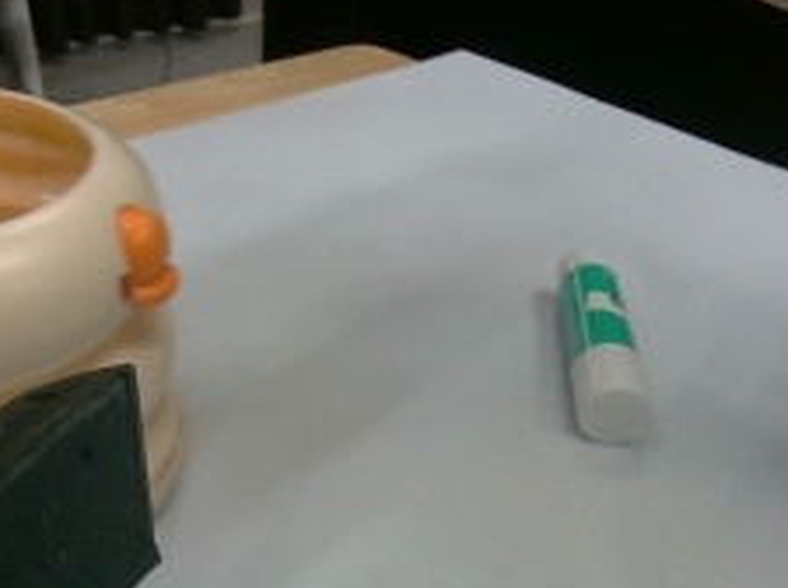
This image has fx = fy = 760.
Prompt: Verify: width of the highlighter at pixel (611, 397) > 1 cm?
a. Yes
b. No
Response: a. Yes

